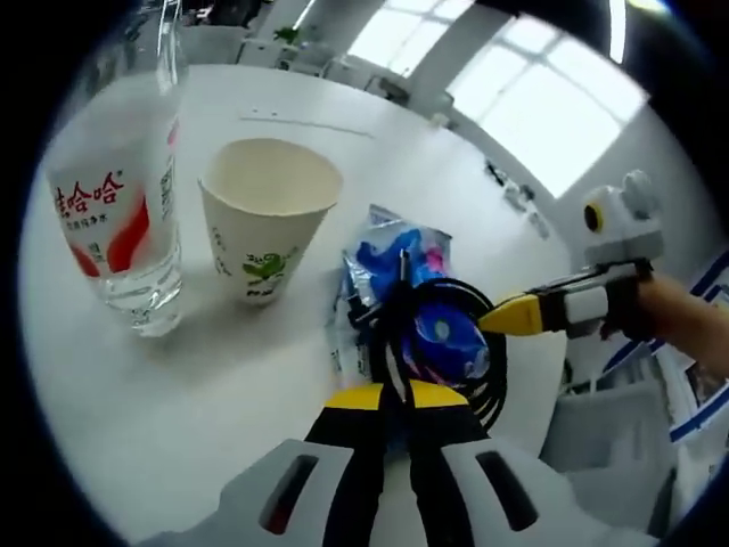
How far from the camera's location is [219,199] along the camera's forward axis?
0.222 ft

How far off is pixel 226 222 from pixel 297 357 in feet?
0.288

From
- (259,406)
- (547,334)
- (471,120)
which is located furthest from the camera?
(471,120)

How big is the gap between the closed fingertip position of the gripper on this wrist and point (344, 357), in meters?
0.026

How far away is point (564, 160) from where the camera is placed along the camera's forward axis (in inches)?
62.51

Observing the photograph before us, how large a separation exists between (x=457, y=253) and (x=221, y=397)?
0.966 feet

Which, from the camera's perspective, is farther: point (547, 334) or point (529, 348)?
point (547, 334)

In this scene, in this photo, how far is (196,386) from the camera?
0.289 ft

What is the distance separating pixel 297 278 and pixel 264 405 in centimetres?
8.9

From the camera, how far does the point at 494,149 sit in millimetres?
1987

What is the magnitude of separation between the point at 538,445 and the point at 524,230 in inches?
25.63

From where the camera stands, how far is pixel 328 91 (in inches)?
21.75

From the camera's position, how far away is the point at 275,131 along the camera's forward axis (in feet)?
0.869

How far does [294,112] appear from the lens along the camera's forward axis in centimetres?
33.7

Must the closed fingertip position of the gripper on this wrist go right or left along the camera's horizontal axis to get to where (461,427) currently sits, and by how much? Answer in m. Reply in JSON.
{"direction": "right", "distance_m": 0.026}

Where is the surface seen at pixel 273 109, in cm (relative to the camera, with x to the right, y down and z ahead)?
(-19.8, -29.7, 30.7)

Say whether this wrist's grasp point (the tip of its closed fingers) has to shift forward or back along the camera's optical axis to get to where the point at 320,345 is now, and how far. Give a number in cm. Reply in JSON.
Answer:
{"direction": "forward", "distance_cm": 2.0}

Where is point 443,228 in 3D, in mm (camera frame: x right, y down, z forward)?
(79, -74, 330)

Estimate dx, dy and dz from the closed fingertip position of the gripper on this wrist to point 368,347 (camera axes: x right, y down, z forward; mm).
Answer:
(-9, -10, 19)

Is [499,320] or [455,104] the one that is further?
[455,104]

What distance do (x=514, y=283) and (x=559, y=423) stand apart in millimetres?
237

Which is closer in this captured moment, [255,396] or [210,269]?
[255,396]

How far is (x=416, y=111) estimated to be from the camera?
116.2 centimetres

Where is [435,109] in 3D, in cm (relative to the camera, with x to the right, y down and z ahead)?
(29.7, -106.3, 120.8)

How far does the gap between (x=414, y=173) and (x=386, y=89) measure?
2700 mm

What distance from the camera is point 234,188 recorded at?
4.13 inches

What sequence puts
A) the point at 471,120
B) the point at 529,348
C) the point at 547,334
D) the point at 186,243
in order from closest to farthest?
the point at 186,243 < the point at 529,348 < the point at 547,334 < the point at 471,120
